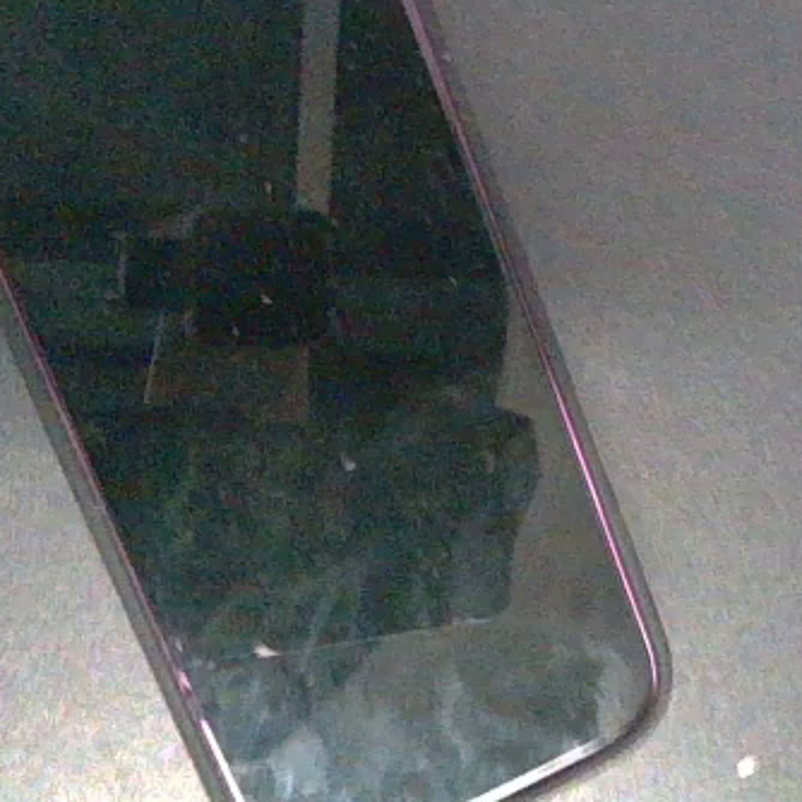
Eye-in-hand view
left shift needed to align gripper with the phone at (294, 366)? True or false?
true

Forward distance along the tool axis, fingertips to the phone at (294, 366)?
roughly 6 cm

